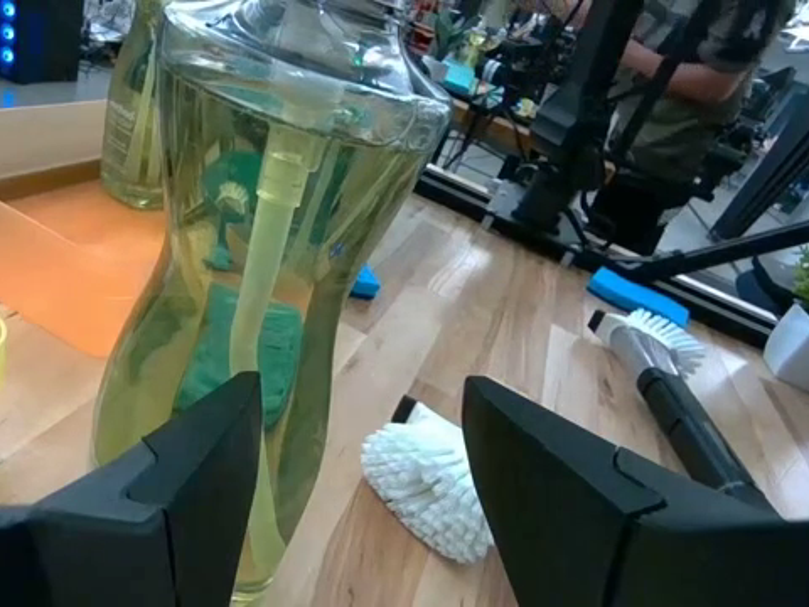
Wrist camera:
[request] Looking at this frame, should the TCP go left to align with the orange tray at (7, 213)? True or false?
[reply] true
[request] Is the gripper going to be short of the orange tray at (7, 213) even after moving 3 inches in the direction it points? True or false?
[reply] true
